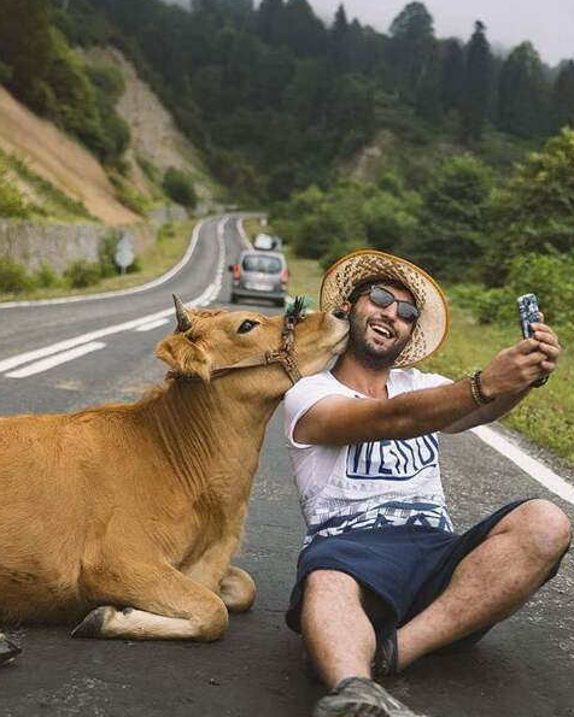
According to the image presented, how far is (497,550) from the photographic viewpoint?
3.53 meters

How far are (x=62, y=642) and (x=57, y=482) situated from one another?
610mm

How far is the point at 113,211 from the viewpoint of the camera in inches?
2479

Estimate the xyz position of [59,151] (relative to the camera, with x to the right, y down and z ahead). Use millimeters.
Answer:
(-15123, -13799, 62260)

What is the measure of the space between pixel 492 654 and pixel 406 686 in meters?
0.55

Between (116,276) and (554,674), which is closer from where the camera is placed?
(554,674)

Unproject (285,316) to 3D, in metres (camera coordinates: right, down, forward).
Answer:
(-0.01, -0.18, 4.00)

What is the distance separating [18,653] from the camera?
3.40 metres

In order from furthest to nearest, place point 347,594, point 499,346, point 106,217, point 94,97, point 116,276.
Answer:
point 94,97 > point 106,217 > point 116,276 > point 499,346 > point 347,594

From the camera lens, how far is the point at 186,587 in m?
3.63

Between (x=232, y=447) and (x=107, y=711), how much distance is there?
4.17 feet

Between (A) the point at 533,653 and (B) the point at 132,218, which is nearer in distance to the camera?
(A) the point at 533,653

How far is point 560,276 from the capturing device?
2153cm

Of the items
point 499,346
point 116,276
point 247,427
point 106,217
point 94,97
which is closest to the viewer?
point 247,427

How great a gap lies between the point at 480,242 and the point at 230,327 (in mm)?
27861

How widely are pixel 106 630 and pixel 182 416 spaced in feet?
3.10

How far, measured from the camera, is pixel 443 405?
3.35 m

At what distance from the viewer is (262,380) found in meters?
3.98

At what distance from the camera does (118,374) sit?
11.4 metres

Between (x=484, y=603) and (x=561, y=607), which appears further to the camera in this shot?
(x=561, y=607)

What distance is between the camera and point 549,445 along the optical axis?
335 inches

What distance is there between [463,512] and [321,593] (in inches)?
108

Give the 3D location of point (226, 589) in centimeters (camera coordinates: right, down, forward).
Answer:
(-26, 99, 403)
